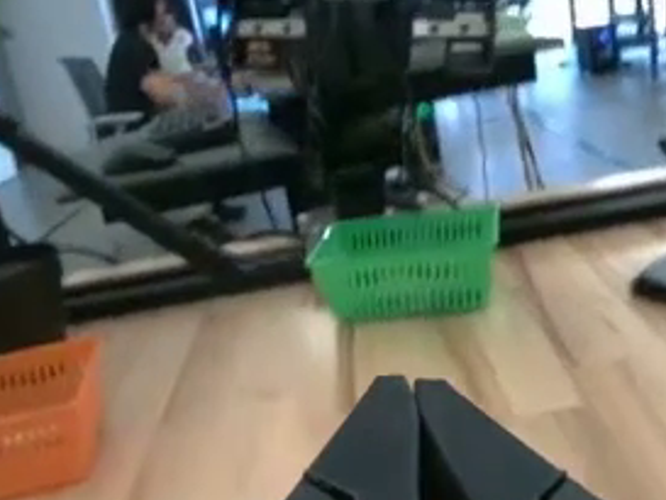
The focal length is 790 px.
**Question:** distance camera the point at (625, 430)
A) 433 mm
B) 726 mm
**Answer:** A

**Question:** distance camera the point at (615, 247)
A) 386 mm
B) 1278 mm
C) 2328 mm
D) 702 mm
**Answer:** D

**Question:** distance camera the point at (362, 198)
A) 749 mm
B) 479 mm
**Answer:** A

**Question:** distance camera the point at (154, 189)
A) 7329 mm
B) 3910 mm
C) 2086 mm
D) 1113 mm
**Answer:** D

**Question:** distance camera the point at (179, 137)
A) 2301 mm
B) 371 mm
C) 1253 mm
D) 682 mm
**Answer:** C

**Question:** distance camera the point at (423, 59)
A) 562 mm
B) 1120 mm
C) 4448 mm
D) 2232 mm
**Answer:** A

